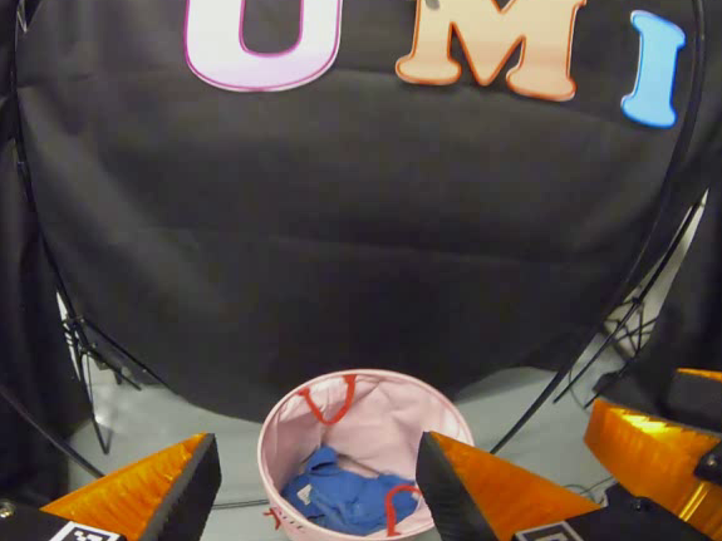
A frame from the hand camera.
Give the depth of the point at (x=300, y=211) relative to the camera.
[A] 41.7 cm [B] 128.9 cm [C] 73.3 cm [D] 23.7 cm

[C] 73.3 cm

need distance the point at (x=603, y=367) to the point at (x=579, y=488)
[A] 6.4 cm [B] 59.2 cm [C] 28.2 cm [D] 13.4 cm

[B] 59.2 cm

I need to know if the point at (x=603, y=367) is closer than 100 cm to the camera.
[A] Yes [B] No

[B] No

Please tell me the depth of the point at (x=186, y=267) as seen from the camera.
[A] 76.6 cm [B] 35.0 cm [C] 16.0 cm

[A] 76.6 cm

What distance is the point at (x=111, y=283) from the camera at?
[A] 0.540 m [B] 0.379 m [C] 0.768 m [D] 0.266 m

[C] 0.768 m

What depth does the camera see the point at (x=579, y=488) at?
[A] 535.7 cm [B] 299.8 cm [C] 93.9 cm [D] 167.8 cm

[C] 93.9 cm

